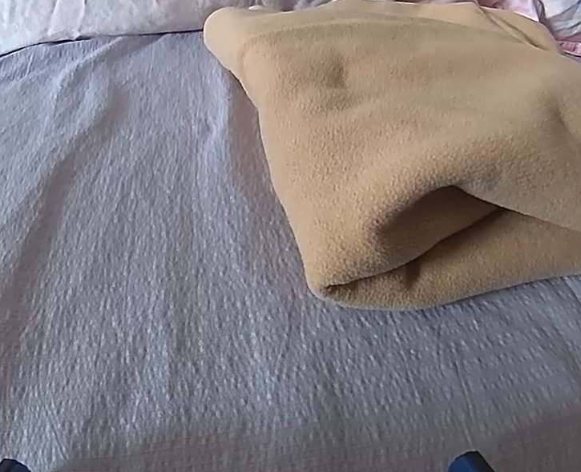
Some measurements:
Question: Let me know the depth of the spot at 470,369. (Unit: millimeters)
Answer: 132 millimeters.

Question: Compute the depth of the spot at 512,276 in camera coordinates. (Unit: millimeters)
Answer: 153 millimeters.

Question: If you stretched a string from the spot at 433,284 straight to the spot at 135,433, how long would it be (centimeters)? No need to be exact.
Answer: 9 centimeters.

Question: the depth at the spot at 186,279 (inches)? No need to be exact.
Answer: 6 inches.

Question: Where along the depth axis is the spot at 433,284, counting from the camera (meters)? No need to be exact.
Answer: 0.15 meters.

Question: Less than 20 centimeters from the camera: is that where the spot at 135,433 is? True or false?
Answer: True.

